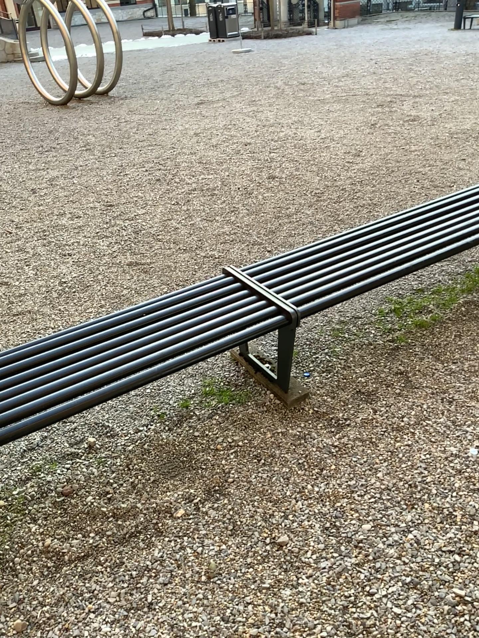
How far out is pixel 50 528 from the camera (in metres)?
1.84

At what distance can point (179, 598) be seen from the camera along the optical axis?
1.58 metres

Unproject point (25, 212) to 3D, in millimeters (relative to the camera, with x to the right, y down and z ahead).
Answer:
(-1944, -914, 4797)

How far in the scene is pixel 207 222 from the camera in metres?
4.28

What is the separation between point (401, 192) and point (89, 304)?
2767mm

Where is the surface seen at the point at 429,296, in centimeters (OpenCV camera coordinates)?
(107, -9, 294)

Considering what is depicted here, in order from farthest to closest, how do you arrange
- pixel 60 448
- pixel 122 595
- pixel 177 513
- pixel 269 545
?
pixel 60 448, pixel 177 513, pixel 269 545, pixel 122 595

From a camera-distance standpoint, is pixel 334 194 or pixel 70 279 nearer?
pixel 70 279

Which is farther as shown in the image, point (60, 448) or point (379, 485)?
point (60, 448)

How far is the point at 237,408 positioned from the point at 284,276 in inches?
24.5

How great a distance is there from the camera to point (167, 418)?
7.58 feet

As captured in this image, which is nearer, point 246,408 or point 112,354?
point 112,354

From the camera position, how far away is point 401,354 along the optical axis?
8.44 ft

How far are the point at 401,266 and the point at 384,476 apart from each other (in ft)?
3.15

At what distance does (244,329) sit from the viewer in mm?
2062

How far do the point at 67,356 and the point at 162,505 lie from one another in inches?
25.3

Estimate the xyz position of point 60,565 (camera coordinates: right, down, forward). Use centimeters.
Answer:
(-58, 82, 171)

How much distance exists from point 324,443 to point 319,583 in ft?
1.94

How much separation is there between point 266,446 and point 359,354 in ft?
2.51

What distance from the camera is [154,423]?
7.50 feet

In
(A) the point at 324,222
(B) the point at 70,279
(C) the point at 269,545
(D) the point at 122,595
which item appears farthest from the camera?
(A) the point at 324,222

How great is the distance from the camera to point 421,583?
157cm

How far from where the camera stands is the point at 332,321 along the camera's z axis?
2.87 m
